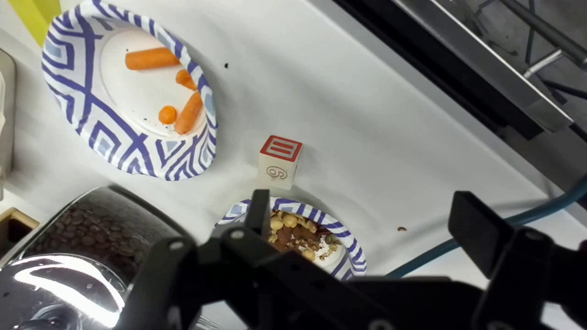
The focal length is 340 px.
the block near [279, 164] width estimate: 32 mm
depth at the nut plate near [341, 236]: 286 mm
